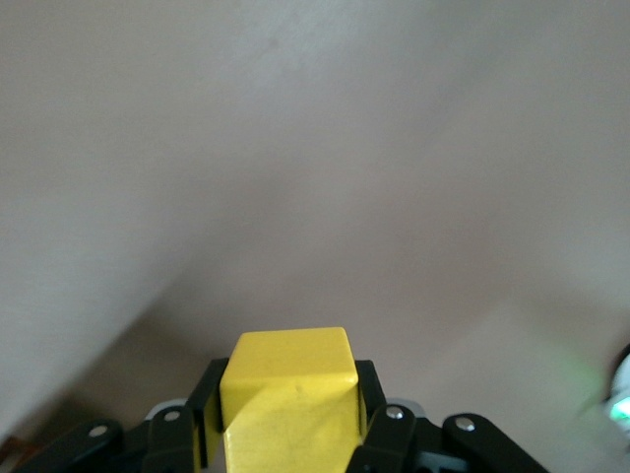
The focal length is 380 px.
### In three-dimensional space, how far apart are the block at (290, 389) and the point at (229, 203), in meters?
0.298 m

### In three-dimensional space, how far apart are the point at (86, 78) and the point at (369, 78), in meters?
0.268 m

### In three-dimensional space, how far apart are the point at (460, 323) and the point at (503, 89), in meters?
0.290 m

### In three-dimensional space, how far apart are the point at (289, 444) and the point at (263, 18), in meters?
0.359 m

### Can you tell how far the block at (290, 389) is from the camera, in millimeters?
129 mm

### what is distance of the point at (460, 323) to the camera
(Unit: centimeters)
50.2 cm

